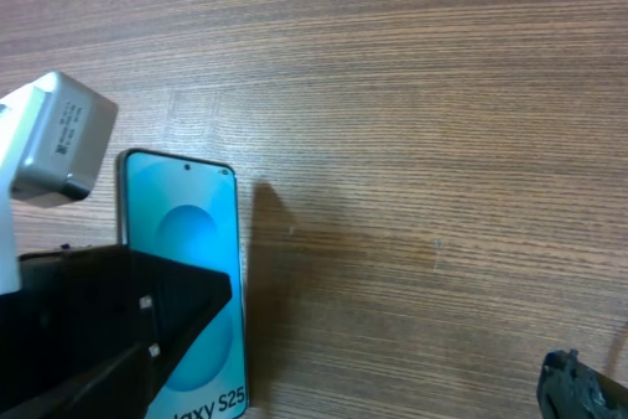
The phone lies to the gripper's left.
The distance between the lens and the phone is 20.1 centimeters.
Aligning the fingers with the phone, as seen in the wrist camera, takes a vertical move of 0.2 centimeters up.
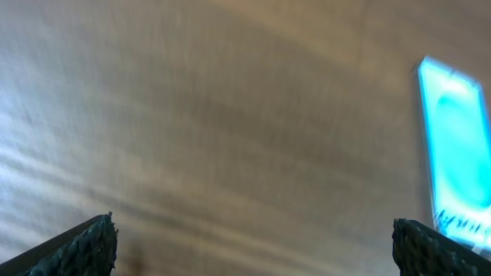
The phone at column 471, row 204 lies to the gripper's right.
The distance between the lens and the phone is 20.2 centimeters.
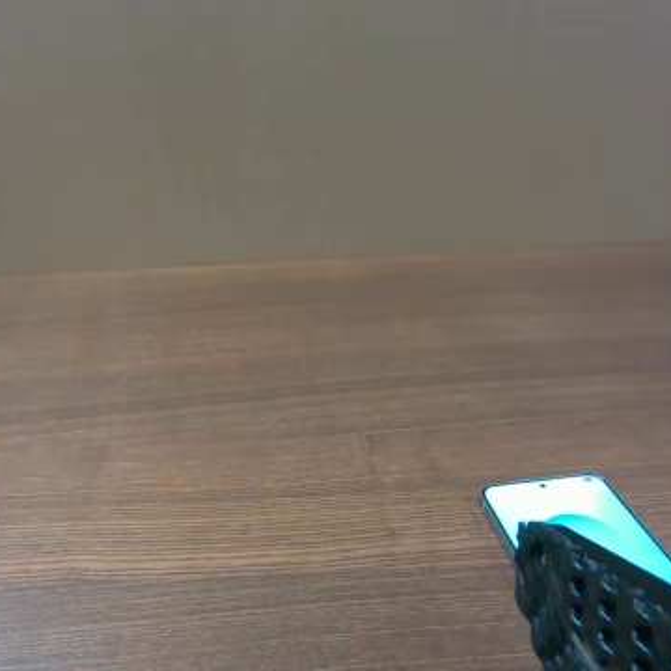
The phone lies to the gripper's right.
The distance between the lens and the phone is 31.5 centimeters.
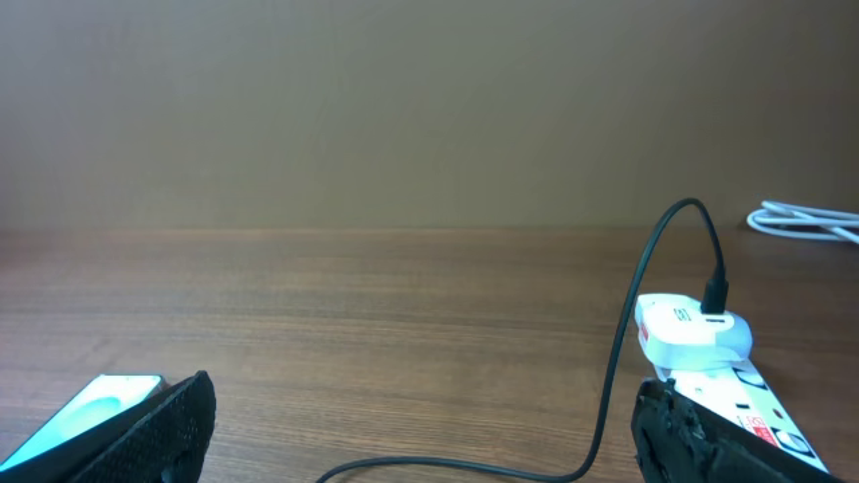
The white adapter lies to the gripper's right.
The distance between the lens and the white adapter is 30.0 centimeters.
